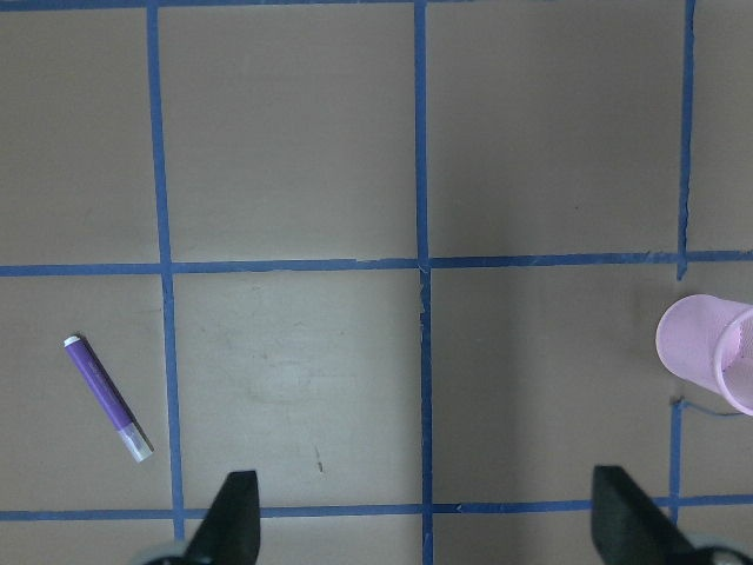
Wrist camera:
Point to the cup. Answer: (712, 354)
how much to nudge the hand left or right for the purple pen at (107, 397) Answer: Left: 27.0 centimetres
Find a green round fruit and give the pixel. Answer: Not in view
